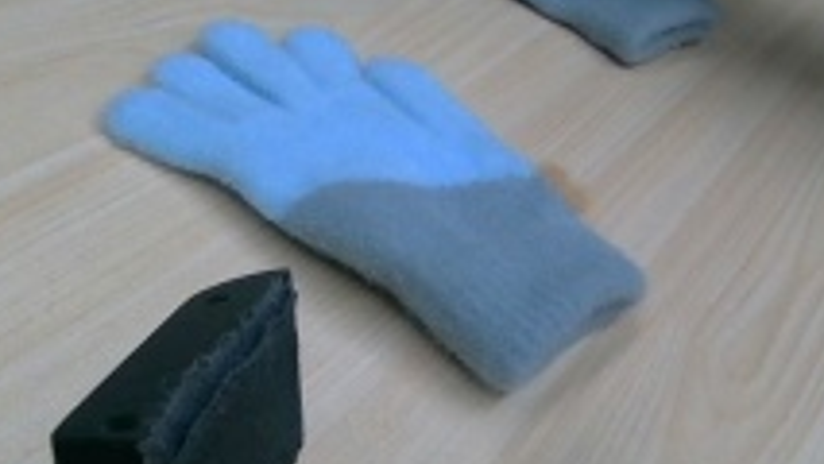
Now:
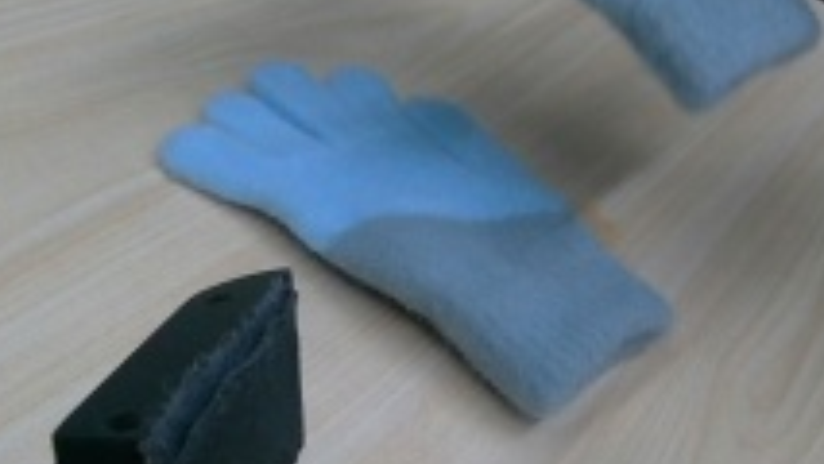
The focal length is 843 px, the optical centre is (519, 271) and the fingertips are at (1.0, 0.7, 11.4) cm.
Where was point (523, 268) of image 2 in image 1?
[489, 235]
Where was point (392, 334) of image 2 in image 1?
[352, 306]
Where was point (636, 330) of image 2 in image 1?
[607, 299]
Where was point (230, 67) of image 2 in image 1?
[179, 27]
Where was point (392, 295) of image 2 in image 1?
[351, 265]
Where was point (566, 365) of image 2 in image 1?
[535, 336]
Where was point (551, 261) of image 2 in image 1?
[519, 228]
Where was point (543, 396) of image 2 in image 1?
[510, 368]
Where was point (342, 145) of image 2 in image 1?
[299, 108]
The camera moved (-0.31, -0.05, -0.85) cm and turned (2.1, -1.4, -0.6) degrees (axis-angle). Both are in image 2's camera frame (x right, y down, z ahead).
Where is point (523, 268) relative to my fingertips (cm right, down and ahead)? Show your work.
In image 1: (489, 235)
Lens distortion: small
With the camera's turn undone = (489, 235) rotated by (-2.1, 1.4, 0.6) degrees = (510, 266)
Shift in x = 510 - 523 = -13 px
Pixels from centre = 510 - 519 = -9 px
Depth = (focal length × move right - pixels from centre × move ahead) / shift = (843 × (-0.31) - (-9) × (-0.85)) / (-13) = (-261.33 - 7.65) / (-13) = -268.98 / (-13) = 20.7 cm
Right of the camera = (x - centre x) × depth / focal length = (523 - 519) × 20.7 / 843 = 0.1 cm
Down from the camera = (y - centre y) × depth / focal length = (268 - 271) × 20.7 / 843 = -0.1 cm
From the fingertips = (right, down, depth) - fingertips = (0.1, -0.1, 20.7) - (1.0, 0.7, 11.4) = (-0.9, -0.8, 9.3) cm
Would closing now pinch that exact spot? no
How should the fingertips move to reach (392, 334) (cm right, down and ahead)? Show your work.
In image 1: (352, 306)
Lens distortion: small
With the camera's turn undone = (352, 306) rotated by (-2.1, 1.4, 0.6) degrees = (372, 335)
Shift in x = 372 - 392 = -20 px
Pixels from centre = 372 - 519 = -147 px
Depth = (focal length × move right - pixels from centre × move ahead) / shift = (843 × (-0.31) - (-147) × (-0.85)) / (-20) = (-261.33 - 124.95) / (-20) = -386.28 / (-20) = 19.3 cm
Right of the camera = (x - centre x) × depth / focal length = (392 - 519) × 19.3 / 843 = -2.9 cm
Down from the camera = (y - centre y) × depth / focal length = (334 - 271) × 19.3 / 843 = 1.4 cm
From the fingertips = (right, down, depth) - fingertips = (-2.9, 1.4, 19.3) - (1.0, 0.7, 11.4) = (-3.9, 0.7, 7.9) cm
Would closing now pinch that exact spot? no
